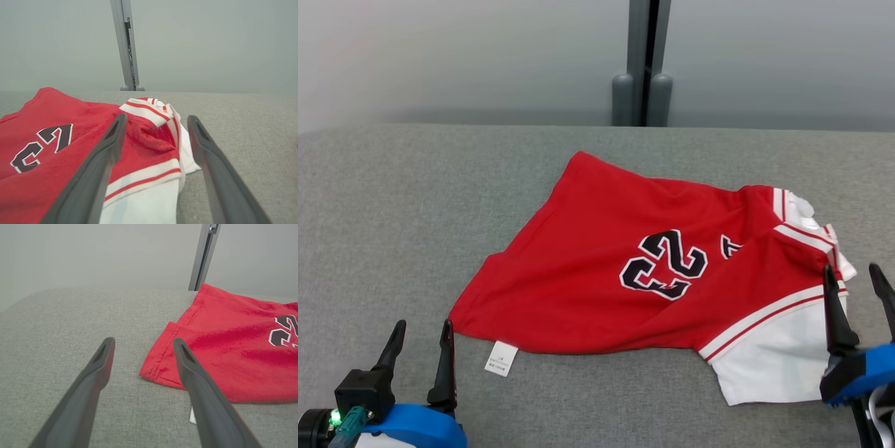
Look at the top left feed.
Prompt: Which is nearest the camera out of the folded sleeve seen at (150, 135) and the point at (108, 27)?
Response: Looks like the folded sleeve seen at (150, 135).

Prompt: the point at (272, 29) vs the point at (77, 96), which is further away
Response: The point at (272, 29) is the more distant one.

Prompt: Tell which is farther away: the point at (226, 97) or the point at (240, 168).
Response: The point at (226, 97), I'd say.

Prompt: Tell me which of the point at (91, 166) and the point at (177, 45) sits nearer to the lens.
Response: The point at (91, 166) sits closer.

